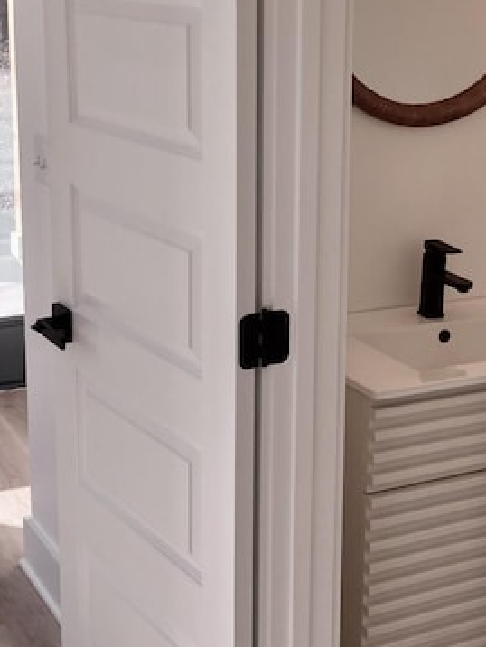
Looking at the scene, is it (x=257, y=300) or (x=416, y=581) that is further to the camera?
(x=416, y=581)

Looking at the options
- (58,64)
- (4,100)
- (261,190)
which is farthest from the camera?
(4,100)

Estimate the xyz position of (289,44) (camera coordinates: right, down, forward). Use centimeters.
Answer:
(7, -41, 188)

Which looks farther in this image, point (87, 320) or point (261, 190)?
point (87, 320)

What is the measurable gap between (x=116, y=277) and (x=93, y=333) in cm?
17

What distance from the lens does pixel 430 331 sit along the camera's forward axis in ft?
8.82

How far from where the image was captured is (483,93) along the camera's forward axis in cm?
276

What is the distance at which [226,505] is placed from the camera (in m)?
2.06

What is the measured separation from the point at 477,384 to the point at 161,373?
0.62m

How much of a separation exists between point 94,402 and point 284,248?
25.3 inches

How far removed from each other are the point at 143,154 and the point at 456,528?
953mm

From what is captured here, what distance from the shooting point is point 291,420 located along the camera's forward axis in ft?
6.71

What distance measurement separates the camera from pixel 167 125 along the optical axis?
6.72 feet

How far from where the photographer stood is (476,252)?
2868 mm

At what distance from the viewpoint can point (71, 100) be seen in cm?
235

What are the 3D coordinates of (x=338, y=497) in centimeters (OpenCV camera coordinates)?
(16, 29, 214)

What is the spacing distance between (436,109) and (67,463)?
3.48ft

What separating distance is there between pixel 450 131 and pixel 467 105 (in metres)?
0.07

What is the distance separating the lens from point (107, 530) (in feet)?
8.13

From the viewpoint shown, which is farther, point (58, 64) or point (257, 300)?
point (58, 64)

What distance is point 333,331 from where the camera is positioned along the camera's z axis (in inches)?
81.2

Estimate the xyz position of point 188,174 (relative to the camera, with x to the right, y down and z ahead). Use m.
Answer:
(-0.08, -0.23, 2.01)

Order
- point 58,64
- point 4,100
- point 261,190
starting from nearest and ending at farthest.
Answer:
point 261,190
point 58,64
point 4,100
